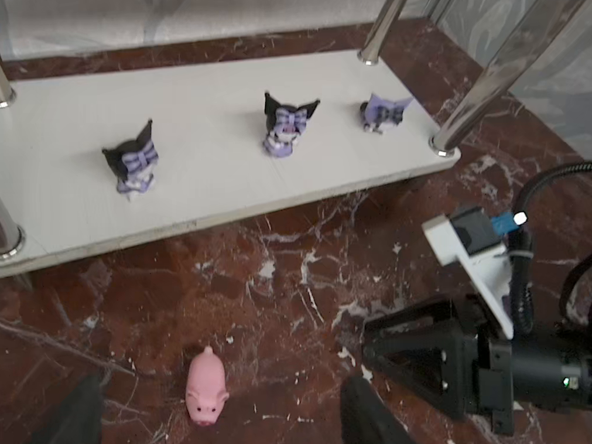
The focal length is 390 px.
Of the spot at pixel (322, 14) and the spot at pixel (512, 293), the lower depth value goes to the spot at pixel (512, 293).
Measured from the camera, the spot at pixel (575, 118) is 73.2 cm away.
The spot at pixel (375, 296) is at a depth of 43.8 cm.
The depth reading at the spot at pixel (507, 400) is 32.3 cm.
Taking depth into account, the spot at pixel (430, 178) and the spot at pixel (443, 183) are 2.2 cm apart.
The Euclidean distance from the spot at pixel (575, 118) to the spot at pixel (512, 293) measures 54.0 cm.
